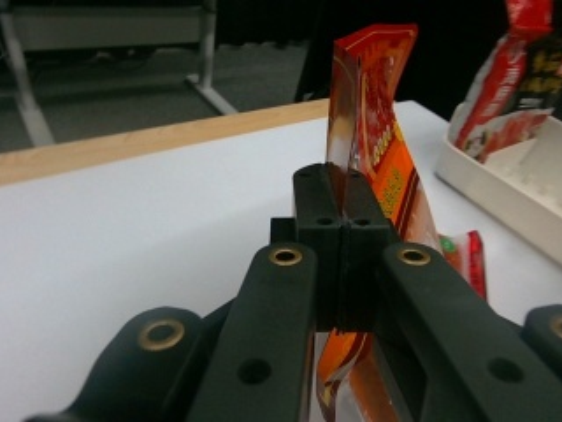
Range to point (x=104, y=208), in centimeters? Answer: approx. 34.1cm
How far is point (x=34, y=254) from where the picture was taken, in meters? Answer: approx. 0.293m
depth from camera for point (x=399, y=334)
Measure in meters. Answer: approx. 0.071m
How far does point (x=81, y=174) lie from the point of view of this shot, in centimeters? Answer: approx. 36.7cm
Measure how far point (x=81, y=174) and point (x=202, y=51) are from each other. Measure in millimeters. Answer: approx. 1619mm
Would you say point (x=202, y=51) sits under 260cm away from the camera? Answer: yes
